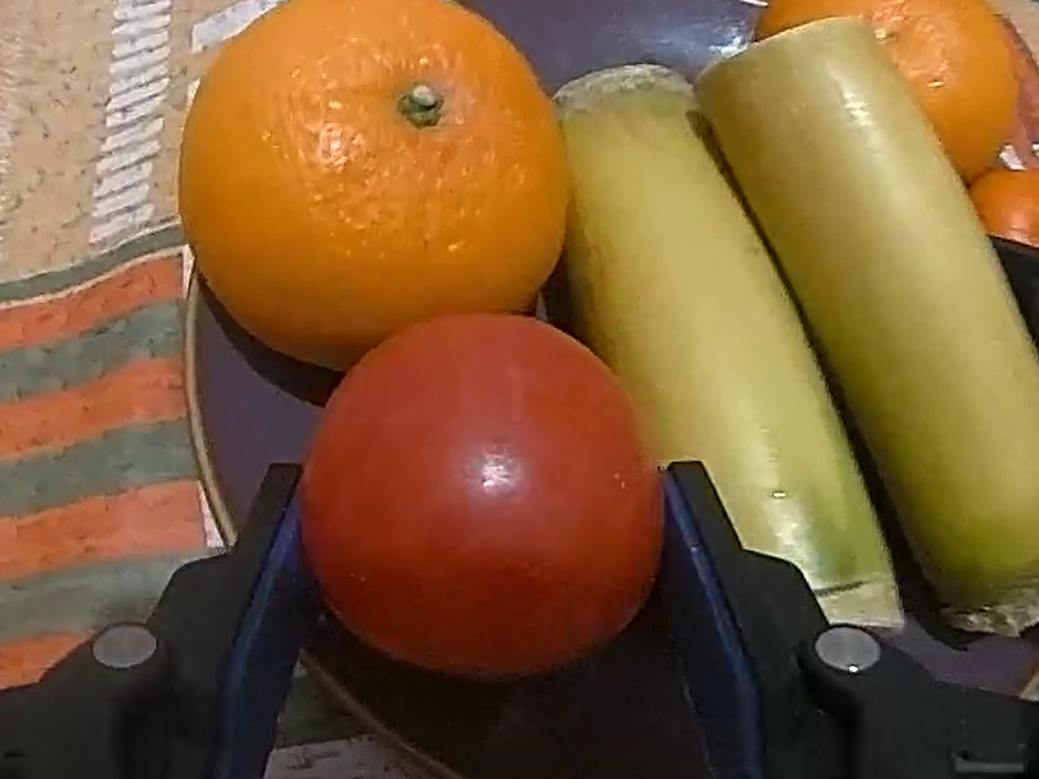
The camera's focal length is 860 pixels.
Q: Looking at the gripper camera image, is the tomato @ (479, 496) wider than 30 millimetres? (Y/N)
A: Y
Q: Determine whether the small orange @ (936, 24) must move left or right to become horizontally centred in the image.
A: left
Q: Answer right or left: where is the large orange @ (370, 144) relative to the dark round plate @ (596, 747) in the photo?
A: left
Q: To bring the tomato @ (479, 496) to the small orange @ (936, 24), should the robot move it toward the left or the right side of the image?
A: right
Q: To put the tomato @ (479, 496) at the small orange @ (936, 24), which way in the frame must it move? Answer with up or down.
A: up
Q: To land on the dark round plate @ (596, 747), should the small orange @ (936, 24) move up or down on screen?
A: down
